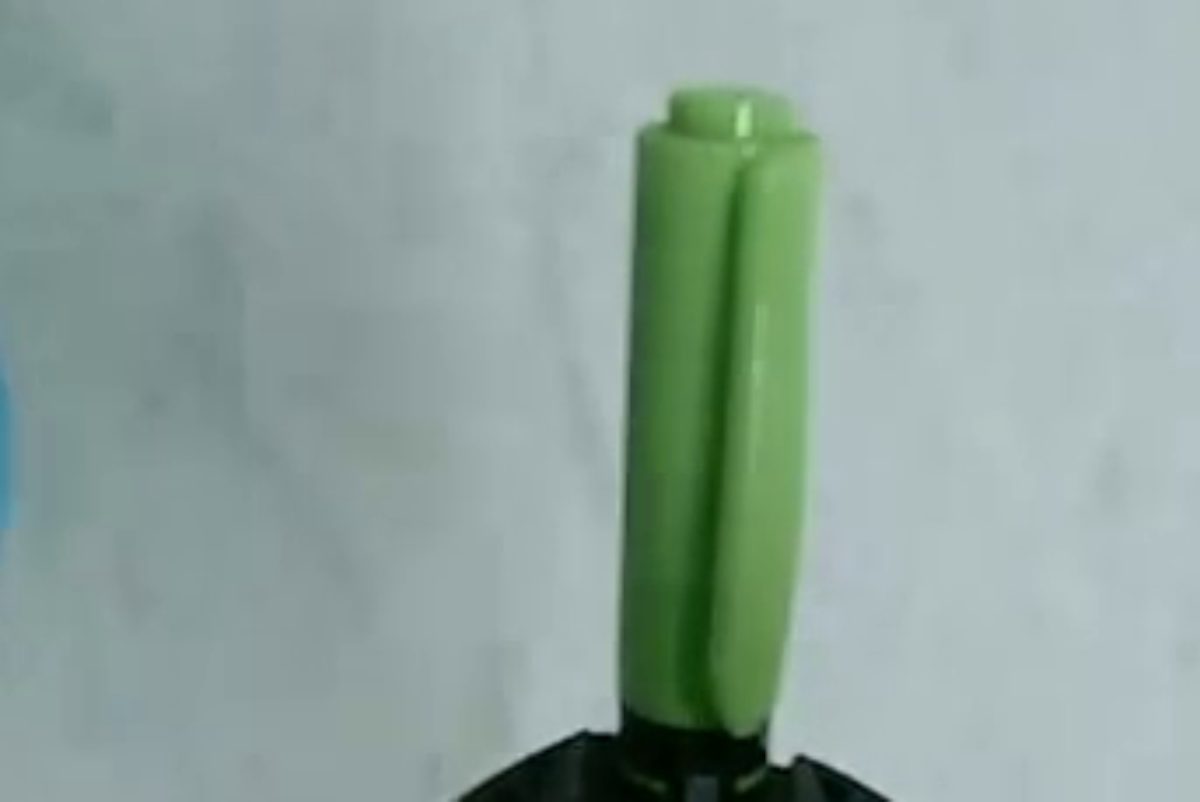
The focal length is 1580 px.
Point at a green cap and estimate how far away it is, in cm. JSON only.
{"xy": [732, 166], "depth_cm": 11.2}
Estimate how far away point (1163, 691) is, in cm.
21.1
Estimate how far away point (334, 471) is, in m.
0.21
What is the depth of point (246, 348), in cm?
21.1
